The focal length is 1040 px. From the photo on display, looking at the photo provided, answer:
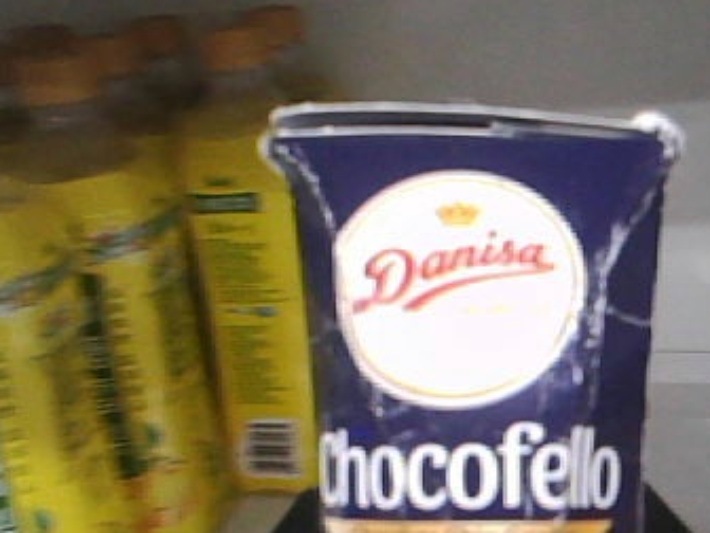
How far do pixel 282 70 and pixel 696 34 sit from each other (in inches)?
7.70

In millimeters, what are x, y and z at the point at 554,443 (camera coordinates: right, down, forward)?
(16, 15, 84)

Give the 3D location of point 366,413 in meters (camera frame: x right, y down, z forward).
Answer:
(0.001, 0.012, 0.088)

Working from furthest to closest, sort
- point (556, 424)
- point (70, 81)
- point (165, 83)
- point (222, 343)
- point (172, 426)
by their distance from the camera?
point (165, 83), point (222, 343), point (172, 426), point (70, 81), point (556, 424)

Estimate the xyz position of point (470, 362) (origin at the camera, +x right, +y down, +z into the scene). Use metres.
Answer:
(0.009, 0.008, 0.085)

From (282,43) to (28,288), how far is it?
7.50 inches

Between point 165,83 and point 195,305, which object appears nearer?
point 195,305

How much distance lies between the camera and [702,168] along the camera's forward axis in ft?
1.649

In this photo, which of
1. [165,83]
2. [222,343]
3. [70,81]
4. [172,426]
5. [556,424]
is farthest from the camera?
[165,83]

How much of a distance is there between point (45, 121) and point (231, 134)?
0.073 meters

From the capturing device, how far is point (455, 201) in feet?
0.282

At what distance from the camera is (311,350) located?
94 millimetres

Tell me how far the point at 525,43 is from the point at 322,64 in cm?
10.7

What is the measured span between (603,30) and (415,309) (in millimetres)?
440

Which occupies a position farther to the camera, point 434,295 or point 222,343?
point 222,343

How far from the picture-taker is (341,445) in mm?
89

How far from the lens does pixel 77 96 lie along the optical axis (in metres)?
0.415

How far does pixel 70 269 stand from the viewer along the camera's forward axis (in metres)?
0.394

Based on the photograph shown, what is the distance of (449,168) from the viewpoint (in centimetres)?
8.6

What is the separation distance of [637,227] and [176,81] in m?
0.453

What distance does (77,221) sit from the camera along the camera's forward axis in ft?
1.330

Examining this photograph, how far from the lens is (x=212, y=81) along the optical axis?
456mm
